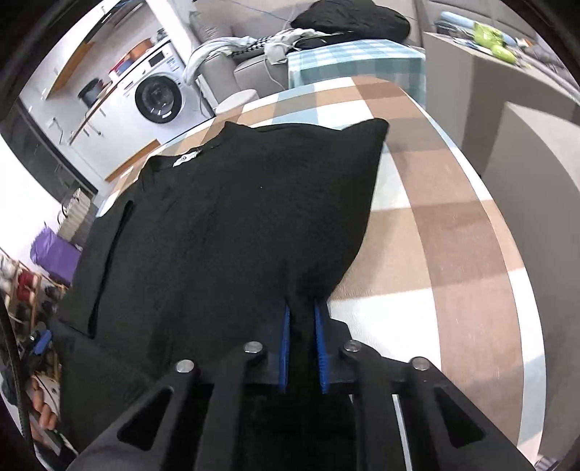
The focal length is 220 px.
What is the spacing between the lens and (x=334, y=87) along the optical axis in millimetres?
325

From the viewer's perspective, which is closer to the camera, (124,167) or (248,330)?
(248,330)

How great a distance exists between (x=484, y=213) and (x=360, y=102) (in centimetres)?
24.5

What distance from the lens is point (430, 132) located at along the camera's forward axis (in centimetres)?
21.3

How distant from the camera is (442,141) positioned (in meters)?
0.201

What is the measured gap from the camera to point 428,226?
162 millimetres

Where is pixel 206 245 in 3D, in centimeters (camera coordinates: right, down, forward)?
(-8.5, -0.4, 19.0)

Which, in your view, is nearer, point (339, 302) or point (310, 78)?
point (339, 302)

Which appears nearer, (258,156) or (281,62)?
(258,156)

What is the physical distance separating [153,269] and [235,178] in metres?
0.134

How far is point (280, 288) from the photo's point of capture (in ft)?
0.521

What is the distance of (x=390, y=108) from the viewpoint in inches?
10.08

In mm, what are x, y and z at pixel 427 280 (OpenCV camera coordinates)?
(95, 23, 144)

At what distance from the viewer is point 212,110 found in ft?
5.068

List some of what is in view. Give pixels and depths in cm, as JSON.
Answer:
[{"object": "white label", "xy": [187, 158], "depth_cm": 32.1}]

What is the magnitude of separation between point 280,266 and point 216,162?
0.628 ft

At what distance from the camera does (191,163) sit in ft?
0.990

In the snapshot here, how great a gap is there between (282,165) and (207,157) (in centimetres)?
15.2
